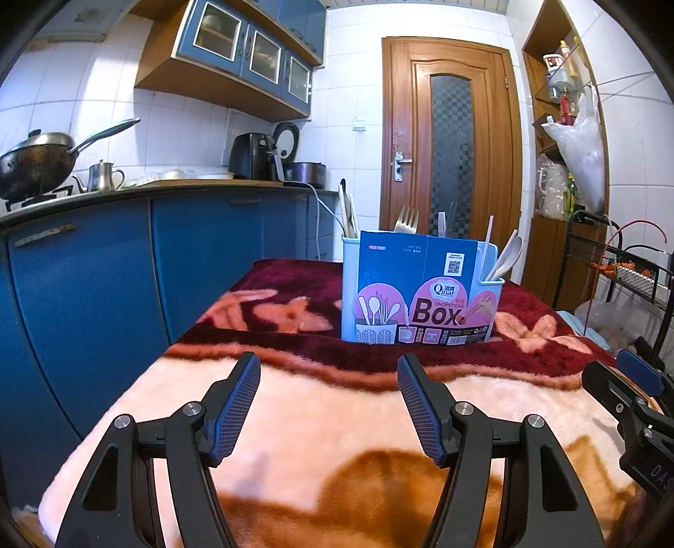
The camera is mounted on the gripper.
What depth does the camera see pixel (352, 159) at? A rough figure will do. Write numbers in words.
fifty-eight inches

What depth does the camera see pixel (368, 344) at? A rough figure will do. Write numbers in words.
ten inches

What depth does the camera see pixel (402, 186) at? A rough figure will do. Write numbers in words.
fifty-five inches

